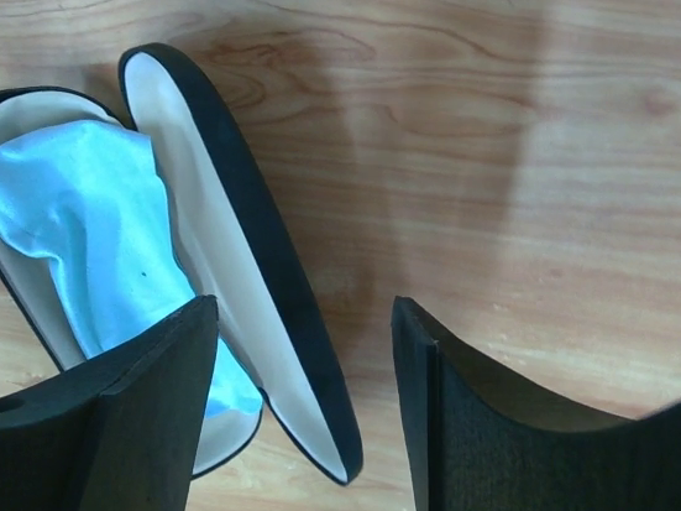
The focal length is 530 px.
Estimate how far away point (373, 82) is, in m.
0.162
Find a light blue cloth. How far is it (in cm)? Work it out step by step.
Position in the image: (68, 187)
Edges: (37, 258), (163, 187)
Size in the image = √((163 - 37)² + (258 - 187)²) = 145 px
Physical size ≈ 5.0 cm
Distance = focal length · physical size / size in the image = 530 · 5.0 / 145 = 18.3 cm
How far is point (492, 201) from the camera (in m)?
0.170
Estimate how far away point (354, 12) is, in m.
0.154
